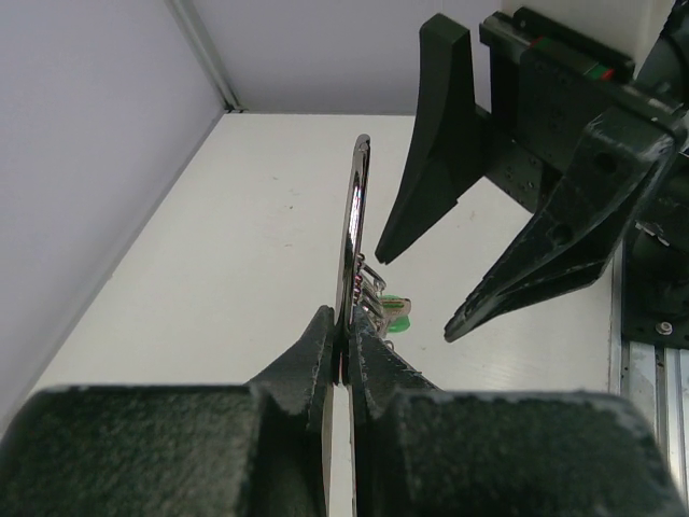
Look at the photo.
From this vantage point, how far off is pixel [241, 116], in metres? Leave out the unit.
0.840
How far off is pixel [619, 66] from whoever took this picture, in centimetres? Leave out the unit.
13.4
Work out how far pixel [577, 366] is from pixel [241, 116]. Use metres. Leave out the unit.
0.724
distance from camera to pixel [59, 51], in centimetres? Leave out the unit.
59.1
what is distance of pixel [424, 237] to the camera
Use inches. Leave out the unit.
22.4
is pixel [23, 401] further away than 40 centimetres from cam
Yes.
